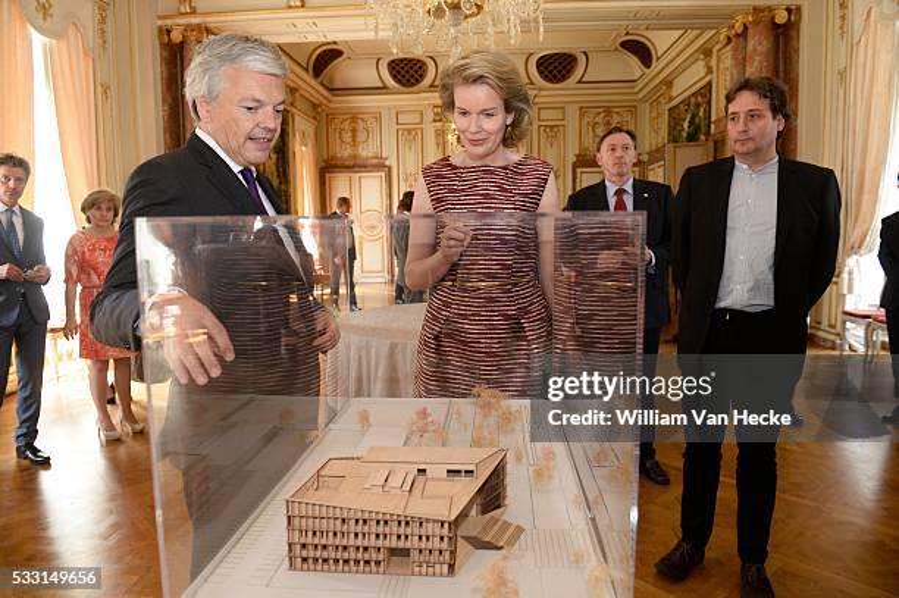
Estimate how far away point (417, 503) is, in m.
0.885
